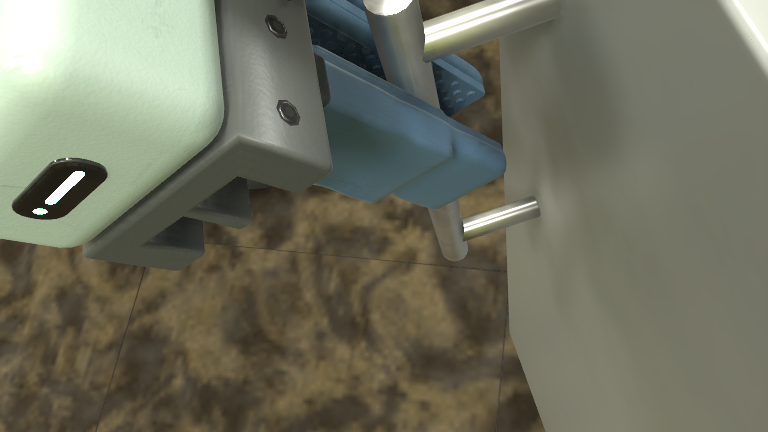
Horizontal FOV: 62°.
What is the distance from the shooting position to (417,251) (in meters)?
0.830

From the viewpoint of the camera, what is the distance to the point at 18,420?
33.26 inches

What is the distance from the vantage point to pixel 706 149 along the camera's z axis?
0.332ft

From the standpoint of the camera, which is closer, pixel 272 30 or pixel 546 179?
pixel 272 30

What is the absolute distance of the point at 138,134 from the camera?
8.6cm

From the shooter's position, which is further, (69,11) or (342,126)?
(342,126)

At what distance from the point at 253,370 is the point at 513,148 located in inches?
24.32

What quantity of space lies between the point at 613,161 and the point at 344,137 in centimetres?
6.3

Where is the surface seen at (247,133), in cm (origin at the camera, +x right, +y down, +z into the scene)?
(-2.0, -1.2, 9.3)

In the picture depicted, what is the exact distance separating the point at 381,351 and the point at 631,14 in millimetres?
708

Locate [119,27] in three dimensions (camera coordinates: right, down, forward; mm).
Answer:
(-34, -24, 82)

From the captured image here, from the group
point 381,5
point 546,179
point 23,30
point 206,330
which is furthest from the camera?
point 206,330

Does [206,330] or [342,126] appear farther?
[206,330]

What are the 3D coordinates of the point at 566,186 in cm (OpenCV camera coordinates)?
(5.8, -0.9, 20.5)

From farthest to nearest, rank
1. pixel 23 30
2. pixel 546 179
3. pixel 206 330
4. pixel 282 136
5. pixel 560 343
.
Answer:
pixel 206 330 > pixel 560 343 > pixel 546 179 > pixel 282 136 > pixel 23 30

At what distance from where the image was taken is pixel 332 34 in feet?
0.521

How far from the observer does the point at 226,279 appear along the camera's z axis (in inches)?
34.09

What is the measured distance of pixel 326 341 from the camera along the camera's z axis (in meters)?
0.807

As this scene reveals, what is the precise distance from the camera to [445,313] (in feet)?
2.599

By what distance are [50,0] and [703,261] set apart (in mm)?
112

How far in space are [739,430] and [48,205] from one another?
0.132m

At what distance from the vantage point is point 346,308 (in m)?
0.819

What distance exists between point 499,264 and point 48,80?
0.755 m
